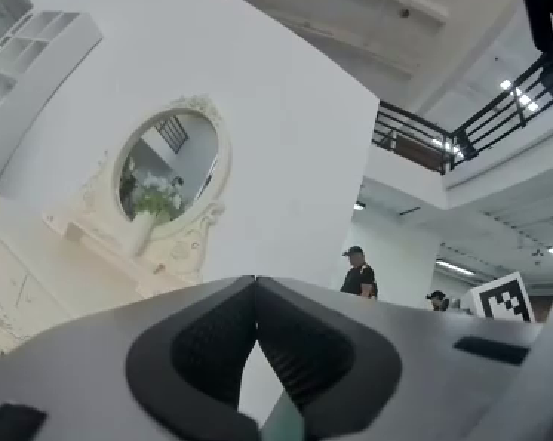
<question>Determine whether pixel (83, 114) is located at a distance greater than 200cm from the camera.</question>
<answer>No.</answer>
<question>Distance of pixel (221, 76) from the lens? Report lengths in centimeters. Round it.</question>
<answer>100</answer>
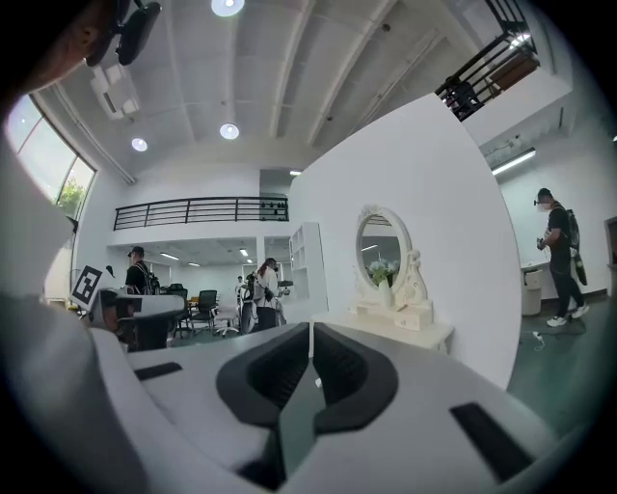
<question>Determine whether pixel (350, 364) is located at a distance greater than 5cm from the camera.</question>
<answer>Yes.</answer>
<question>Distance of pixel (407, 229) from the lens? Report lengths in centimeters. Round it.</question>
<answer>83</answer>
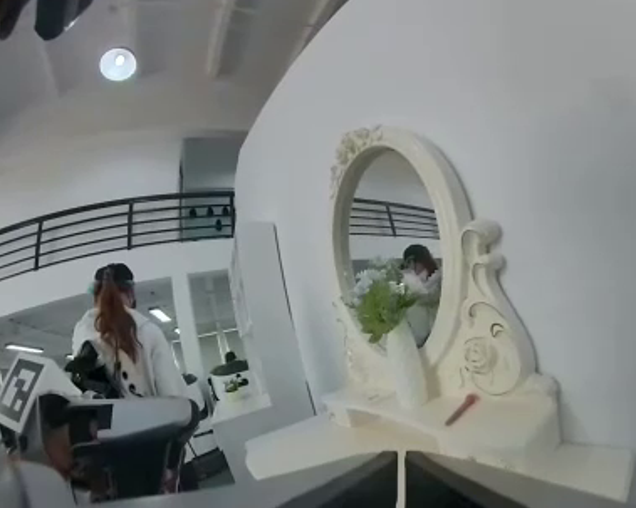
<question>Determine whether pixel (531, 399) is located at a distance greater than 10cm from the camera.</question>
<answer>Yes.</answer>
<question>Distance of pixel (557, 279) from the lens? Report lengths in centimeters. Round it.</question>
<answer>28</answer>
